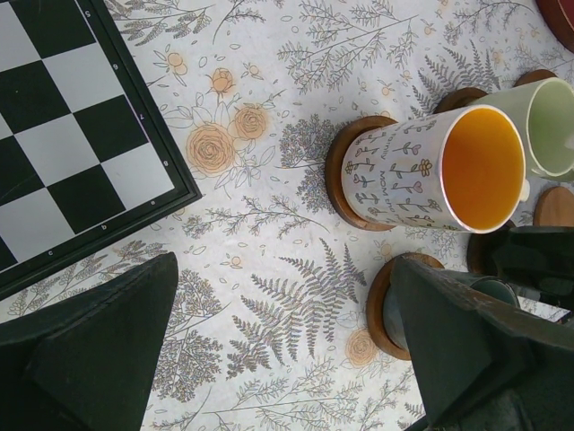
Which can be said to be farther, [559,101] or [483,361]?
[559,101]

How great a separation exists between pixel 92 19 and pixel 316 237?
9.26 inches

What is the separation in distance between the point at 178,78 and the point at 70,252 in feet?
0.487

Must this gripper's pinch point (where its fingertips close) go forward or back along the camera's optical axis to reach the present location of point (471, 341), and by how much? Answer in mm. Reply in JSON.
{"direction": "back", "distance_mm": 61}

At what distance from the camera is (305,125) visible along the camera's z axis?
1.125ft

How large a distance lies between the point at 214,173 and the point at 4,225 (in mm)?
143

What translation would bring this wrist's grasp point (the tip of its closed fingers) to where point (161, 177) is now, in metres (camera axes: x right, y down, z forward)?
(-0.088, -0.047, 0.125)

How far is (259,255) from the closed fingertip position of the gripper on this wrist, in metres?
0.182

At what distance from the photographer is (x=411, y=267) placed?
0.134 metres

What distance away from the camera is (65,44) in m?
0.246

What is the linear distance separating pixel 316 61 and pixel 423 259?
22.5cm

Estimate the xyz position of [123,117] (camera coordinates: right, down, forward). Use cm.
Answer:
(-11.1, -6.6, 26.2)

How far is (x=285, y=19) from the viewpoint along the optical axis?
0.331 meters

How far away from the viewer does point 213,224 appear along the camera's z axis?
1.021 feet

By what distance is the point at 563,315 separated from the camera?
0.524 meters

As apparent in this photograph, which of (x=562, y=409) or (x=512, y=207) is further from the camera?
(x=512, y=207)

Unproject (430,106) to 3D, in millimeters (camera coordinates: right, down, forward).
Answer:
(151, -115, 404)

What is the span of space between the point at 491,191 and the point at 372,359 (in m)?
0.201

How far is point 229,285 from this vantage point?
0.319 m

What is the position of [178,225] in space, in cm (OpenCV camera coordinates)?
(-8.4, 0.8, 30.0)

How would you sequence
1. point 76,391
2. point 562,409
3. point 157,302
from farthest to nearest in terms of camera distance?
point 157,302 → point 76,391 → point 562,409

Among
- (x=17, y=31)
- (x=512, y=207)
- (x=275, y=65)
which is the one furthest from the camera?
(x=275, y=65)

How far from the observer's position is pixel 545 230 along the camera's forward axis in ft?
1.291

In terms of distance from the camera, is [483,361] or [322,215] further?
[322,215]

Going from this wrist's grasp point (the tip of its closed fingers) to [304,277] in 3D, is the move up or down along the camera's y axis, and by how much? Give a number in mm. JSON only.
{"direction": "down", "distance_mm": 36}

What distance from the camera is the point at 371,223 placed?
1.199 feet

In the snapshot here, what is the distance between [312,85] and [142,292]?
27.6 centimetres
